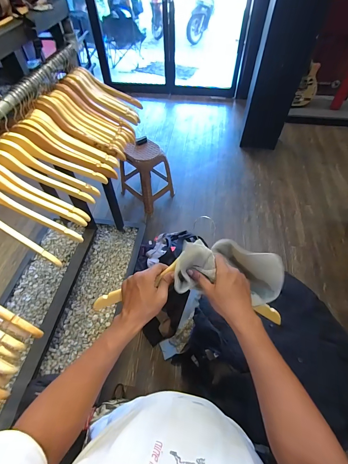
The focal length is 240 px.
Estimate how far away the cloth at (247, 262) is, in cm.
49.8
